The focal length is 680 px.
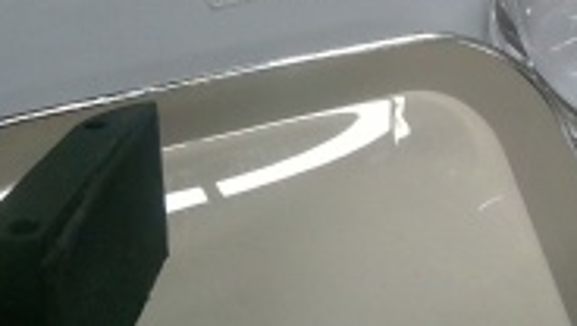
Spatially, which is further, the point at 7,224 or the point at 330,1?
the point at 330,1

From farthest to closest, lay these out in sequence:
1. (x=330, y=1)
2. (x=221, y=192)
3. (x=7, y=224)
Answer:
(x=330, y=1) → (x=221, y=192) → (x=7, y=224)

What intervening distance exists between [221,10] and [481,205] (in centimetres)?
8.5

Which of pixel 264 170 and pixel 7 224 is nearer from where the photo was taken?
pixel 7 224

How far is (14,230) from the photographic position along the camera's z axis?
0.071 meters

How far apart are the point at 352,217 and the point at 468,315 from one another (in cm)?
3.7

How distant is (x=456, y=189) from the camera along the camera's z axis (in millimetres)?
175

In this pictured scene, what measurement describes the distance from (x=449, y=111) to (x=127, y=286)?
11.2 cm

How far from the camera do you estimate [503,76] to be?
6.54 inches

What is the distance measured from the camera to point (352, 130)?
0.567 ft

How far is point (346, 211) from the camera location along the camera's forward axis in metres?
0.169

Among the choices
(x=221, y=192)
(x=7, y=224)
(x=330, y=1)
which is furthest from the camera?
(x=330, y=1)

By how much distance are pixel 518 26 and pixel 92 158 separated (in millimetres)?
144

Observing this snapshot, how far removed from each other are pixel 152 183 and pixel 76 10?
9.3 cm

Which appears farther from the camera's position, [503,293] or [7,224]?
[503,293]

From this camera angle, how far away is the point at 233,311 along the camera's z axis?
15.9 cm

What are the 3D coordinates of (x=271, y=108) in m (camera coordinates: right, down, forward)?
(-0.004, -0.013, 0.162)

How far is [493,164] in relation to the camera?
0.177m

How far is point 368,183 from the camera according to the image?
0.171 meters

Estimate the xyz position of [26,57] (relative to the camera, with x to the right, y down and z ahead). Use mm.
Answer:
(-63, -26, 167)

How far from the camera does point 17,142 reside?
5.45 inches

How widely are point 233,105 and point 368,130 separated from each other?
38 millimetres

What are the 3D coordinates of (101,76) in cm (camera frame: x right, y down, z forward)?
(-4.6, -2.2, 17.0)
